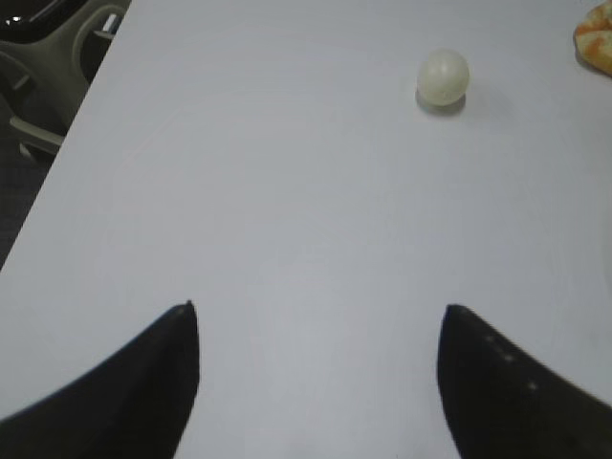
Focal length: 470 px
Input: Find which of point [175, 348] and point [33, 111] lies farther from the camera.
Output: point [33, 111]
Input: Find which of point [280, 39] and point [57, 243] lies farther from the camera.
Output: point [280, 39]
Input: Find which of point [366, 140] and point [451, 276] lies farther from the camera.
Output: point [366, 140]
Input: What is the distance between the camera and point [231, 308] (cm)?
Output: 36.5 centimeters
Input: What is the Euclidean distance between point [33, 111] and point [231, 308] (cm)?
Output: 134.7 centimeters
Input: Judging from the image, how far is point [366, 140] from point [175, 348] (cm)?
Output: 36.8 centimeters
